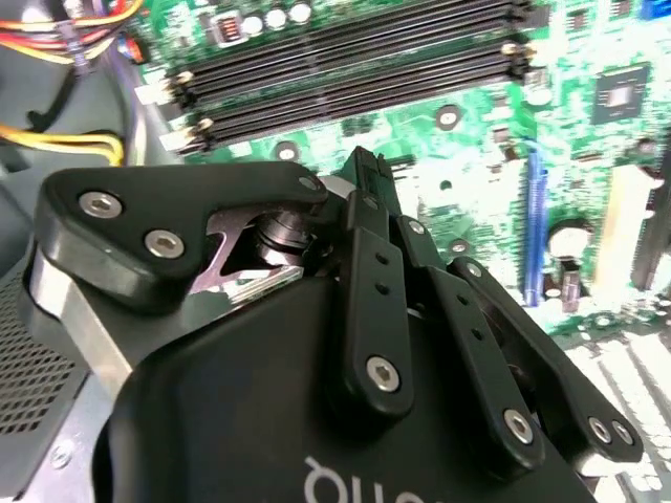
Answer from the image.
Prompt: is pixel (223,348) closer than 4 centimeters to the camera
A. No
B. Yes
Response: A

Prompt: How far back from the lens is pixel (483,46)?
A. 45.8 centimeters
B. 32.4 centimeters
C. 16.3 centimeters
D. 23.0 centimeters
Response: C

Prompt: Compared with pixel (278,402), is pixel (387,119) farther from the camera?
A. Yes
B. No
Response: A

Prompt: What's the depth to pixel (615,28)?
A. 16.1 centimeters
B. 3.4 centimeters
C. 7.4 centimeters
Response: A

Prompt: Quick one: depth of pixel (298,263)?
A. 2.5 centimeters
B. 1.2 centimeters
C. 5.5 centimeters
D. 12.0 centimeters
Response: D

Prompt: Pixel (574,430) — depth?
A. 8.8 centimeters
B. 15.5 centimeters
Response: A

